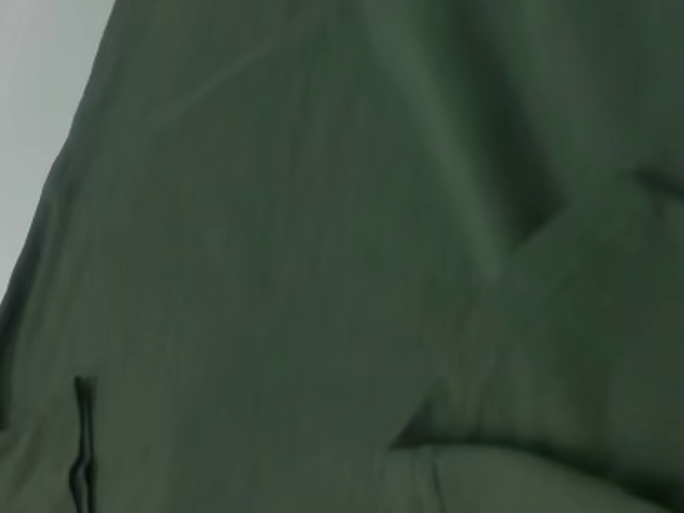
Input: Which has more distance from the camera: the point at <453, 281> or the point at <166, 470>?
Output: The point at <166, 470>.
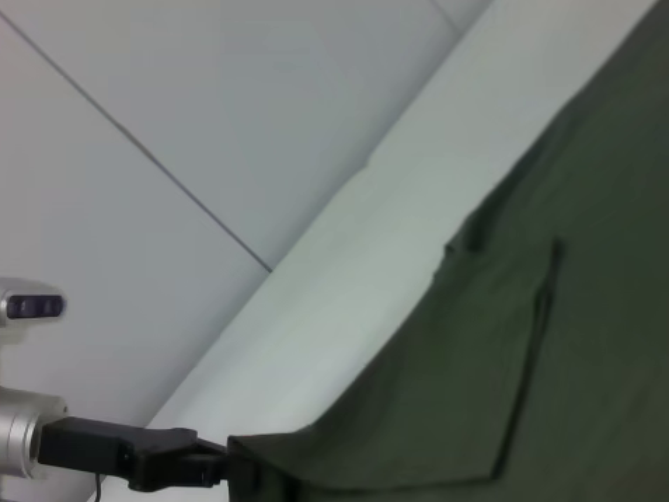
Input: Which has more distance from the camera: the point at <365, 69> or the point at <331, 320>?
Output: The point at <365, 69>.
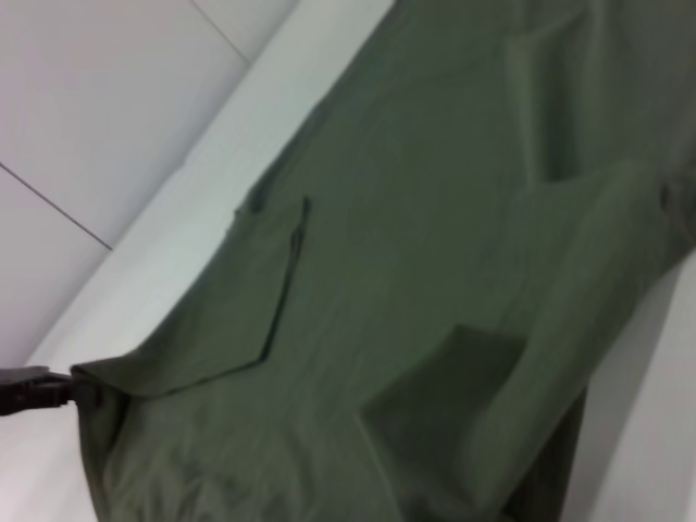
Input: Which has more distance from the camera: the point at <290, 349> or the point at <260, 230>?
Output: The point at <260, 230>.
